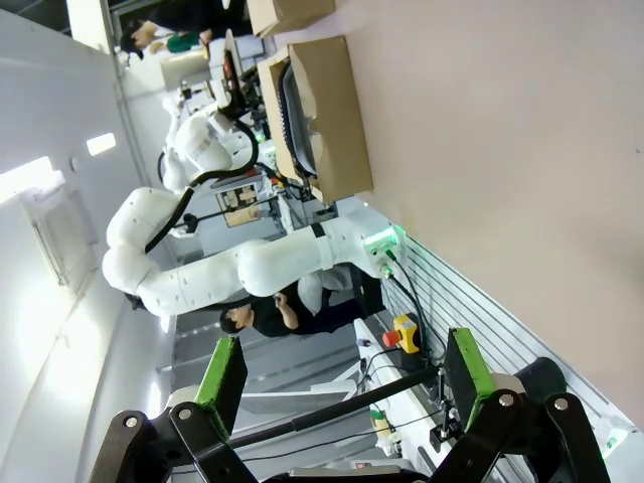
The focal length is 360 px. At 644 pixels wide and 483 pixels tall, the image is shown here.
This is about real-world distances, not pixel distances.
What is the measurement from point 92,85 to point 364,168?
4.663 meters

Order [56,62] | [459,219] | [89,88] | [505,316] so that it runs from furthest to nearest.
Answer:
1. [89,88]
2. [56,62]
3. [505,316]
4. [459,219]

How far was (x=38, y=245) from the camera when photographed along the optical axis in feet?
6.860

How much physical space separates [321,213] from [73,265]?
2.106 metres

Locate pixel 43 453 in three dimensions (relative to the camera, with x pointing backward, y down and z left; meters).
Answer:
(-1.471, 1.230, 1.675)

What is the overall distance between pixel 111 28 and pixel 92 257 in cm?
391.7

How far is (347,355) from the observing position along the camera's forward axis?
4417 mm

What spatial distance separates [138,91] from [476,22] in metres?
5.993

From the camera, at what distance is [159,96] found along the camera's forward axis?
4984mm

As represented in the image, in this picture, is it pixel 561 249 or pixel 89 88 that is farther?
pixel 89 88

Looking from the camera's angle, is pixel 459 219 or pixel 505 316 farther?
pixel 505 316

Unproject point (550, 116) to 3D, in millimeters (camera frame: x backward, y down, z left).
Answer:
(-198, -88, -152)

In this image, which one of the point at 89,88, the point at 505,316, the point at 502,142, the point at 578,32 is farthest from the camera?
the point at 89,88

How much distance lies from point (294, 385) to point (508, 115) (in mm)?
4447

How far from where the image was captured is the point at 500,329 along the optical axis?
0.573m

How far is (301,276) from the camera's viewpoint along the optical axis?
2.862 ft

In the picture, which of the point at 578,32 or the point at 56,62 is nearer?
the point at 578,32

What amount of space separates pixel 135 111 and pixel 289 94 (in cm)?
558.0

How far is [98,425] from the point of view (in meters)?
2.193

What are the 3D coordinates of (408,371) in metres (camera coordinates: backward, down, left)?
(-0.937, 0.334, -0.233)

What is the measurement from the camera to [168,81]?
16.135 feet

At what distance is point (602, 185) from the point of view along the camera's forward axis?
175mm

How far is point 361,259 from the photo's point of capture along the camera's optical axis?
35.30 inches
